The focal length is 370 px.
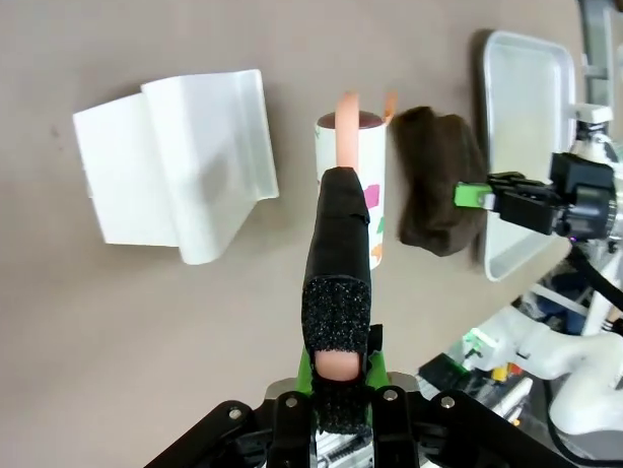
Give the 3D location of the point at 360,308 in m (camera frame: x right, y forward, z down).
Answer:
(0.014, 0.104, 0.021)

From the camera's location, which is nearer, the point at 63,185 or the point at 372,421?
the point at 372,421

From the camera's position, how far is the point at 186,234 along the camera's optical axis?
204mm

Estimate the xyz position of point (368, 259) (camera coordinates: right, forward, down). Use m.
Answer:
(0.018, 0.117, 0.008)

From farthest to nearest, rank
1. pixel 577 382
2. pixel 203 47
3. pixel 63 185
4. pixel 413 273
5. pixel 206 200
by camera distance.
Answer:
pixel 577 382
pixel 413 273
pixel 203 47
pixel 63 185
pixel 206 200

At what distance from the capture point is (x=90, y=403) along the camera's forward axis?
28.6cm

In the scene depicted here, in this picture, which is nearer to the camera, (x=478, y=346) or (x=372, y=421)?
(x=372, y=421)

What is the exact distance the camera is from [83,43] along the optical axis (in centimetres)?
20.4

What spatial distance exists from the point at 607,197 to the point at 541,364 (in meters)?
0.528

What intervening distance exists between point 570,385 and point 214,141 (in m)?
0.792

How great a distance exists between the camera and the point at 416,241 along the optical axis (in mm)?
408

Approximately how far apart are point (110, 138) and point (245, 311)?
0.657ft

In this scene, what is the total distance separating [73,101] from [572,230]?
46.7 centimetres

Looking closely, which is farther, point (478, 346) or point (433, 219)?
point (478, 346)

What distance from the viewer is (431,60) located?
1.190ft

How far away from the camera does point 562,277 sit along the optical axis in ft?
7.129

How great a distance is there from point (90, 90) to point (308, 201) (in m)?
0.211

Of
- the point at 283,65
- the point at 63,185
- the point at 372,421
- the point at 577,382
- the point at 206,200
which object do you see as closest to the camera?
the point at 372,421

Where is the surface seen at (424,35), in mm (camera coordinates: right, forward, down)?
(123, 348, -216)

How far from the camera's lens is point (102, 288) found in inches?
10.51

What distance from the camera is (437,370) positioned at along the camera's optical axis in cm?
77.9

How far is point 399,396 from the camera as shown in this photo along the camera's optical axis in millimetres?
107

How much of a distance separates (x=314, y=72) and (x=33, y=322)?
1.065ft
